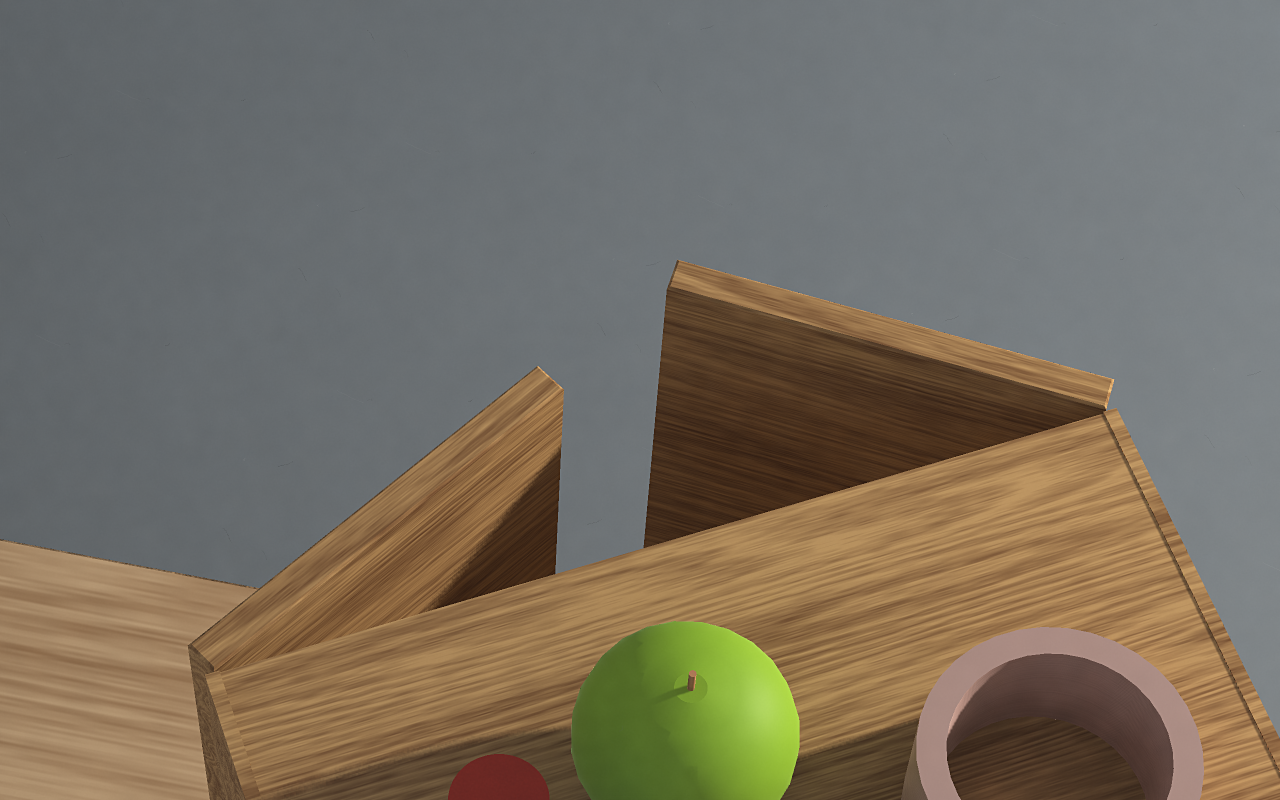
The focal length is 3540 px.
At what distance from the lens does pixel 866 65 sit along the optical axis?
2.820 m

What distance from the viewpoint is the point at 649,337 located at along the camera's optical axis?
2677 mm

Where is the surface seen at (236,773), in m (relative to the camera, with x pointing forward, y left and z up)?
(1.217, 0.139, -0.128)

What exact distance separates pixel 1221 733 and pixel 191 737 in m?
0.649

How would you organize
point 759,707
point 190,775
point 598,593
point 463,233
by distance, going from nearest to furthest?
point 759,707 < point 598,593 < point 190,775 < point 463,233

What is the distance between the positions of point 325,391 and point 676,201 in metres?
0.318

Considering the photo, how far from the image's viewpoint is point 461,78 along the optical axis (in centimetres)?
279.6

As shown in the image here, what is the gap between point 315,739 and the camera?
122.3cm

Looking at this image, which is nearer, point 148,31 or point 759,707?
point 759,707

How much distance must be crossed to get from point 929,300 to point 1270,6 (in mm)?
411

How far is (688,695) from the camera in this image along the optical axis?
1.159m

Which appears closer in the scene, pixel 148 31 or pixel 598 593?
pixel 598 593

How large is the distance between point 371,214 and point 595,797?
158.4cm

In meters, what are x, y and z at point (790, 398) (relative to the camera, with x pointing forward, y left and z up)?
(1.365, -0.058, 0.001)

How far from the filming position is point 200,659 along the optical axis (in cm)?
123.9

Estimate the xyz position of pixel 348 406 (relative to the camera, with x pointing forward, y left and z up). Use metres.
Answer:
(2.634, 0.217, -0.005)

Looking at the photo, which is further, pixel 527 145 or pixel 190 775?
pixel 527 145

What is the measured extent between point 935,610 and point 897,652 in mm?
22

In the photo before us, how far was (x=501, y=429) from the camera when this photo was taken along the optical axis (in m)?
1.291

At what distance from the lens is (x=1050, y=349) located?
8.816ft

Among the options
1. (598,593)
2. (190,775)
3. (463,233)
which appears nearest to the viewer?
(598,593)

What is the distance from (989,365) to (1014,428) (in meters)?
0.034

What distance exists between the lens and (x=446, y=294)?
8.824 feet
